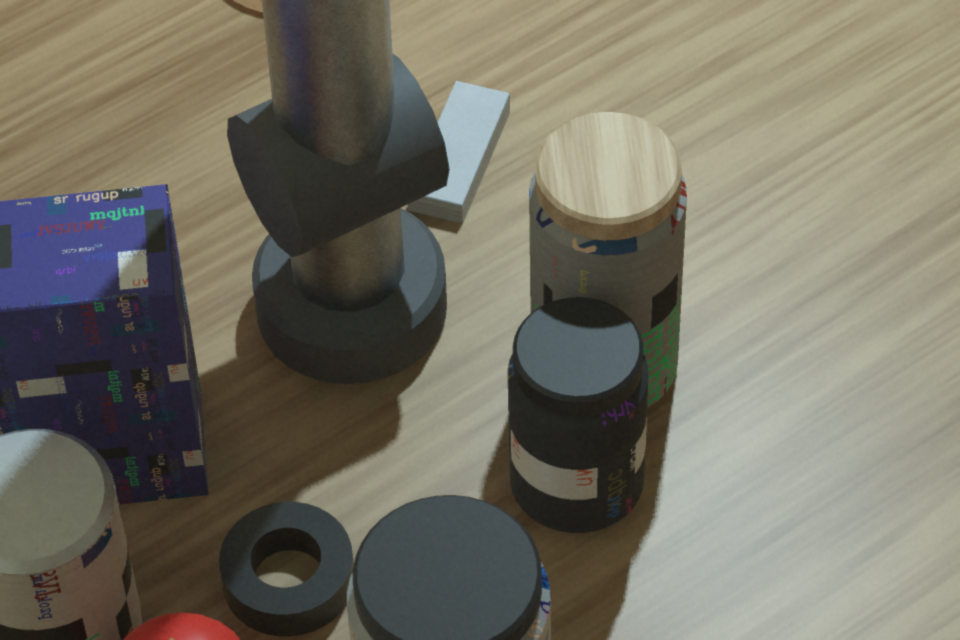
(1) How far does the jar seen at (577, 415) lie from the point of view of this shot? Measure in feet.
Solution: approximately 4.3ft
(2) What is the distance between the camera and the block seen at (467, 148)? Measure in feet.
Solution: approximately 4.9ft
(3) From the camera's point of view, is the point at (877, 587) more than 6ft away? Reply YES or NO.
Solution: NO
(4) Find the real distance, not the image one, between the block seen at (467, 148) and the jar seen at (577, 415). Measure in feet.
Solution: approximately 0.8ft
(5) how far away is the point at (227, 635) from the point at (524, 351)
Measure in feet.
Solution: approximately 0.6ft
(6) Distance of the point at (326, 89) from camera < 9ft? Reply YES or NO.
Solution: YES
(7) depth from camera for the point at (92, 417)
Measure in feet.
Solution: approximately 4.4ft
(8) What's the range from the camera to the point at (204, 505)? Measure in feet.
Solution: approximately 4.5ft
